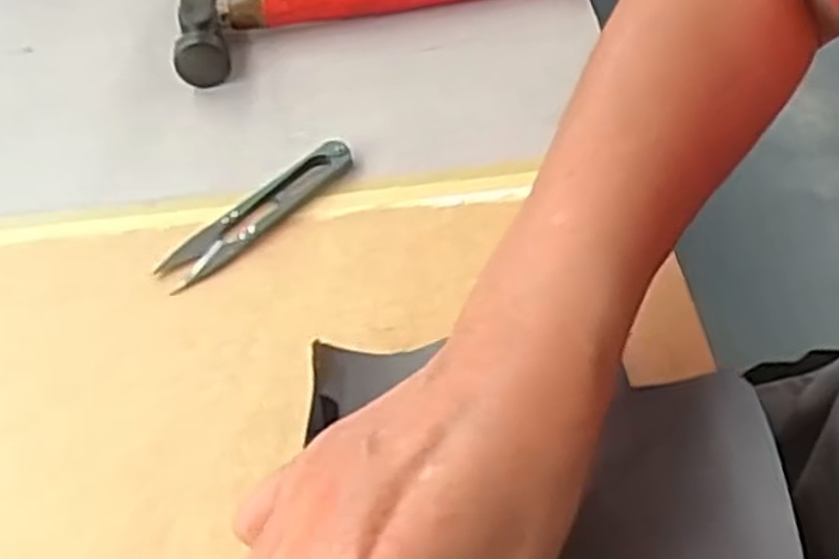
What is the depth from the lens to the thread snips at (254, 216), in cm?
41.2
